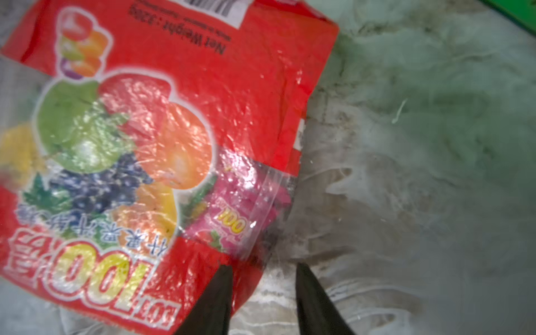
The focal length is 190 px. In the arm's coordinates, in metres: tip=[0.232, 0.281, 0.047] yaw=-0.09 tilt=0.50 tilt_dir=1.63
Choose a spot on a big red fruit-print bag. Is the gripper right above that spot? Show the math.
Big red fruit-print bag: pixel (155, 95)
Spot straight below the gripper: (269, 247)
Gap right in the image ~ -0.043 m
Gap up in the image ~ 0.076 m
Image right, in the arm's axes = (cos(yaw), sin(yaw)) = (cos(-0.09), sin(-0.09)) = (0.996, -0.090)
Image up, in the arm's axes = (-sin(yaw), cos(yaw)) = (0.090, 0.996)
Move = gap right * image right + gap up * image up = -0.043 * (0.996, -0.090) + 0.076 * (0.090, 0.996) = (-0.036, 0.080) m
Target = tip + move = (0.232, 0.281) + (-0.036, 0.080) = (0.196, 0.361) m
Distance to move = sqrt((-0.036)**2 + 0.080**2) = 0.088 m
Lined up (within 0.02 m)? 0.088 >= 0.02, so no
